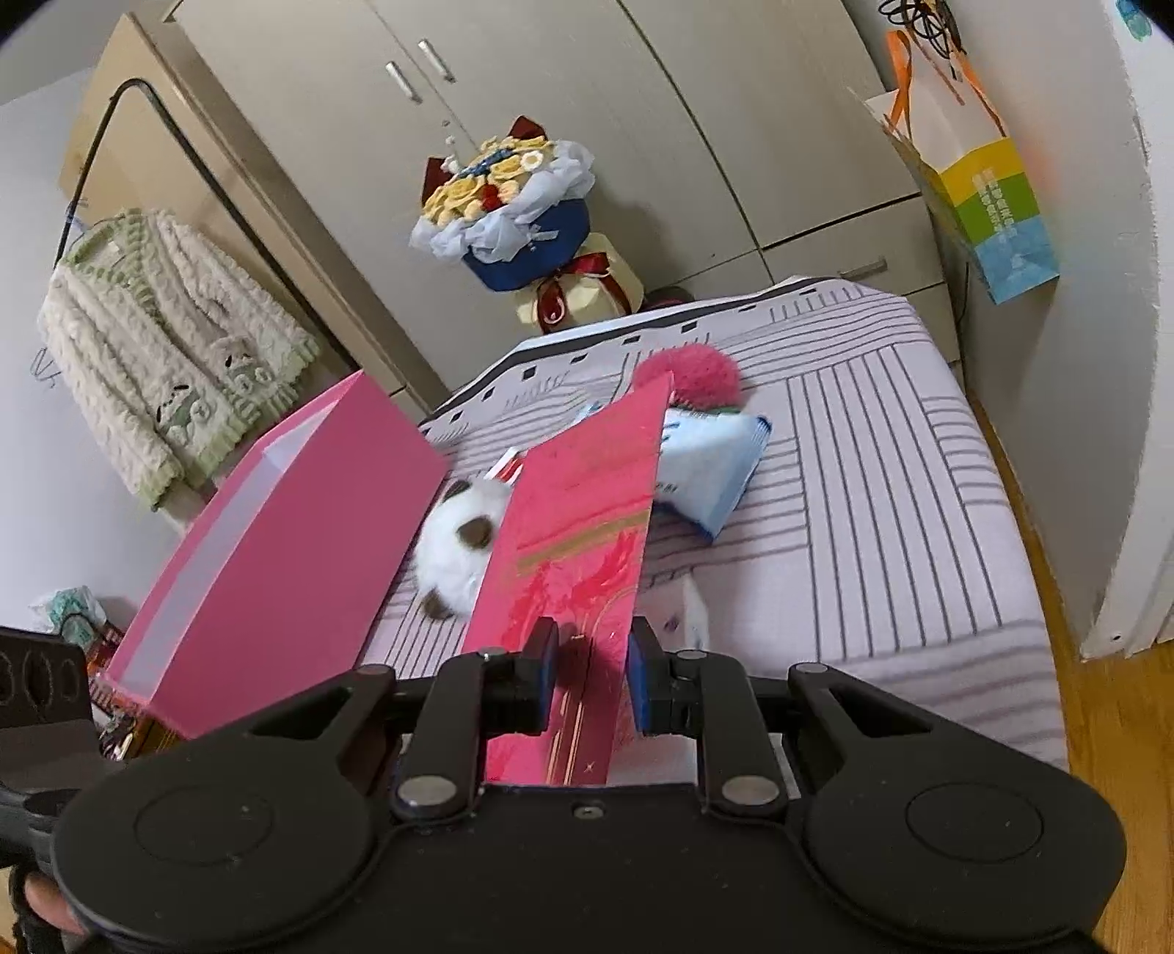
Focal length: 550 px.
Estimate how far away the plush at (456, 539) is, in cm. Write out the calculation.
Real size ≈ 7.3 cm
Edges: (431, 617), (476, 478)
Size in pixels = sqrt((476 - 431)^2 + (617 - 478)^2) = 146 px
Distance = focal length * real size / size in pixels = 550 * 7.3 / 146 = 27.5 cm
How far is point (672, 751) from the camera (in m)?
0.177
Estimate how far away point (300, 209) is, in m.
1.049
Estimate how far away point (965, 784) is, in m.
0.049
